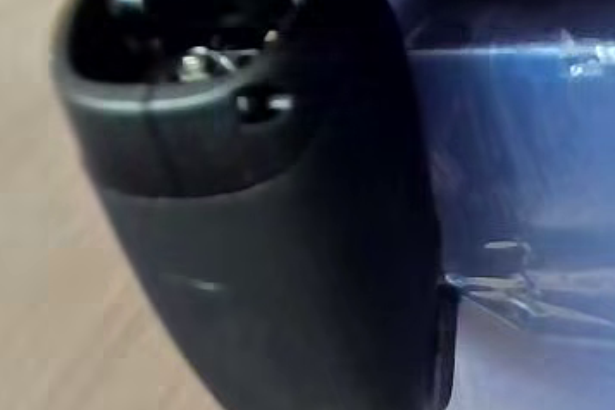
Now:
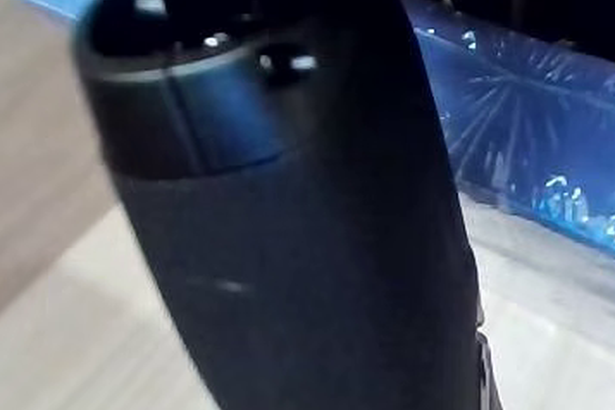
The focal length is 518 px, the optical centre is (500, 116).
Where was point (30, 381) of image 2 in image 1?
out of view
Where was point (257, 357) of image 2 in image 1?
on the gripper
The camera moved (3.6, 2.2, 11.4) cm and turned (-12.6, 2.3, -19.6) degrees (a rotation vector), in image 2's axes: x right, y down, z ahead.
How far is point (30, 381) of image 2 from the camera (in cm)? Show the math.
Same point in image 1: out of view, so can't triangulate
Depth by eye ≈ 27.7 cm
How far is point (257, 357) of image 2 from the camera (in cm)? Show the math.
Same point in image 1: it moves with the camera, so can't triangulate
Depth by eye ≈ 5.5 cm
